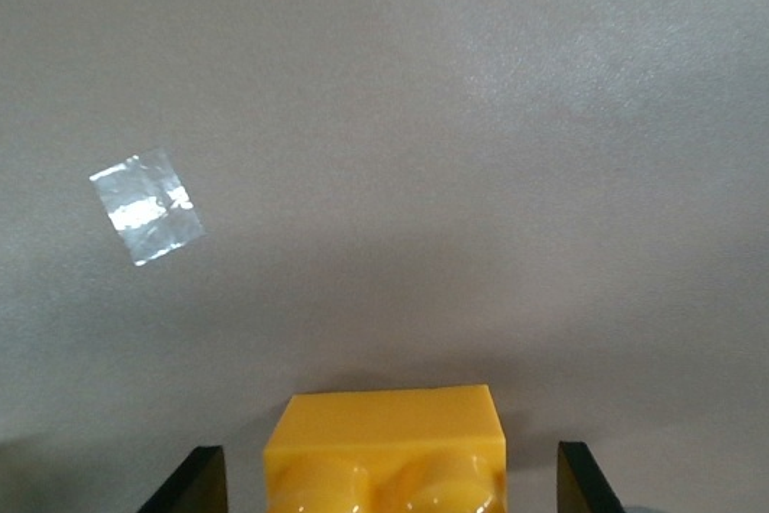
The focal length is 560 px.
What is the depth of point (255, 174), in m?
0.166
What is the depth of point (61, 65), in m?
0.160
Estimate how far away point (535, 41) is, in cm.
16.7
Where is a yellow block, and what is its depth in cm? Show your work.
Location: (372, 471)
Endpoints: (266, 484), (505, 484)
Size in pixels = 505 - 266 = 239 px
True size ≈ 6.1 cm
Distance = focal length × true size / size in pixels = 560 × 6.1 / 239 = 14.3 cm
